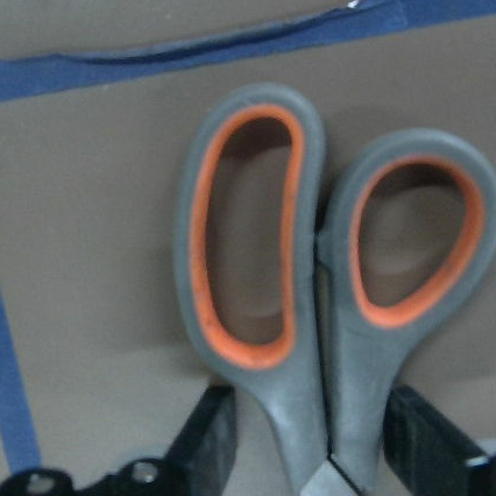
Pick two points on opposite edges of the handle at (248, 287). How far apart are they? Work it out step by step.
Real span ≈ 3.4 cm
Opposite edges: (177, 288), (312, 287)
Span in pixels = √((312 - 177)² + (288 - 287)²) = 135 px
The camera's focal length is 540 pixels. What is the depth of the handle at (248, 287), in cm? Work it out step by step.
Distance = focal length · real span / span in pixels = 540 · 3.4 / 135 = 13.6 cm
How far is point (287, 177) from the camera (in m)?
0.134
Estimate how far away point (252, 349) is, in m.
0.139
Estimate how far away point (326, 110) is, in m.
0.134
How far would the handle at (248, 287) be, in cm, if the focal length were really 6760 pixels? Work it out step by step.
Distance = focal length · real span / span in pixels = 6760 · 3.4 / 135 = 170.3 cm
